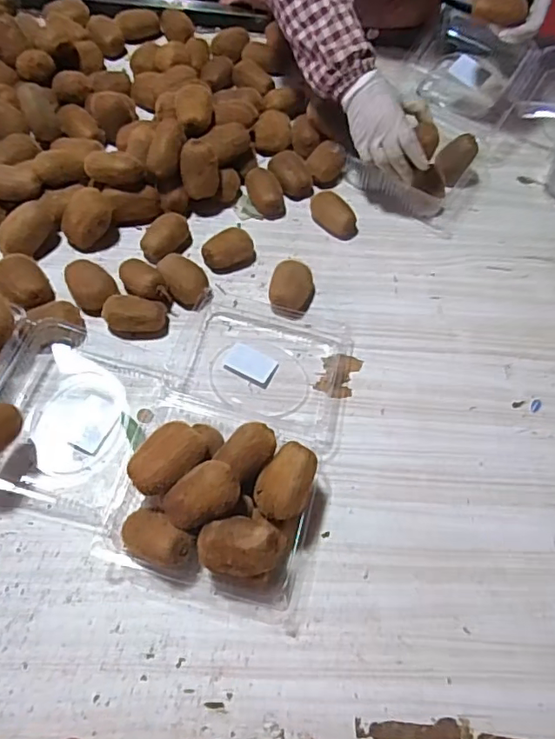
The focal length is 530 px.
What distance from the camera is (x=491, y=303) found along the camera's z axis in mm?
731

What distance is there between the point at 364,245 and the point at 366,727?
1.868 ft

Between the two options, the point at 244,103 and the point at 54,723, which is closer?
the point at 54,723

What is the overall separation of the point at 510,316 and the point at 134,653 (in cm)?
60.6

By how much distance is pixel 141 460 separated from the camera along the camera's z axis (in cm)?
51.9

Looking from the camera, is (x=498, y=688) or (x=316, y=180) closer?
(x=498, y=688)

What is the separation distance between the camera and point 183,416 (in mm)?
625

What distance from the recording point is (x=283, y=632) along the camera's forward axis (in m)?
0.531

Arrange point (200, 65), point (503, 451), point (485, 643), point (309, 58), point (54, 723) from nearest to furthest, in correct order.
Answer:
1. point (54, 723)
2. point (485, 643)
3. point (503, 451)
4. point (309, 58)
5. point (200, 65)

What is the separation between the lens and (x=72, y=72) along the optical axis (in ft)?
2.640

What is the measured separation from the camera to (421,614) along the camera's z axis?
0.546m

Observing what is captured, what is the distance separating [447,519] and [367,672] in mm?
178

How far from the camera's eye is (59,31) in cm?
83.1

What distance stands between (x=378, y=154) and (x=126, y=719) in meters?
0.702

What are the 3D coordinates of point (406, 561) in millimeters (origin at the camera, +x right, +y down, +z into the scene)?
(138, 205, 570)

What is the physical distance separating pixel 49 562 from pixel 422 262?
59.3 cm

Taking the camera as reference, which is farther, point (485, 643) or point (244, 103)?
point (244, 103)

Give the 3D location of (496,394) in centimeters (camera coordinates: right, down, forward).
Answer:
(27.1, 3.1, 66.4)

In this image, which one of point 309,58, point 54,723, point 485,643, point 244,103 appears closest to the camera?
point 54,723

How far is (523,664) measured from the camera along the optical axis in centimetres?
53.0

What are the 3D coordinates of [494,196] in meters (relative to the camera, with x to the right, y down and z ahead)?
(0.334, -0.266, 0.824)

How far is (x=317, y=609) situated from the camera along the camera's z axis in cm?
54.1

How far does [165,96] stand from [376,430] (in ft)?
1.790
